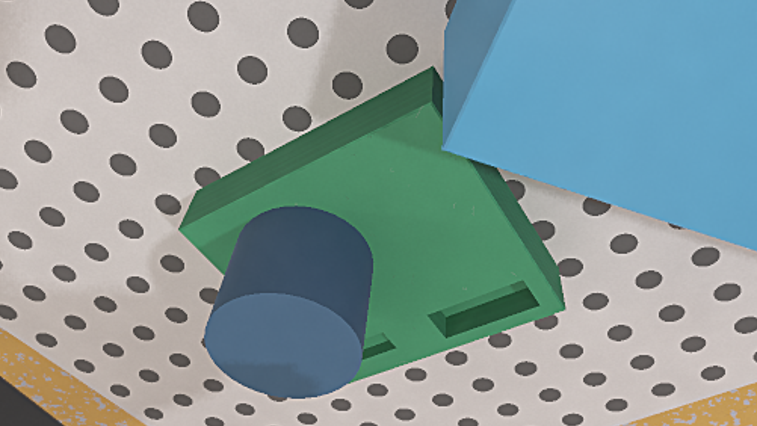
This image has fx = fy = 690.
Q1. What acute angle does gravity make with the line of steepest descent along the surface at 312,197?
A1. Approximately 90°.

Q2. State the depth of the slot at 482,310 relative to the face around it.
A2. Approximately 0.9 cm.

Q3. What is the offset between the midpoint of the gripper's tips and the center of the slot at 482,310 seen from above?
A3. Approximately 3.5 cm.

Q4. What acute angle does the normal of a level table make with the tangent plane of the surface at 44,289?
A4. Approximately 90°.

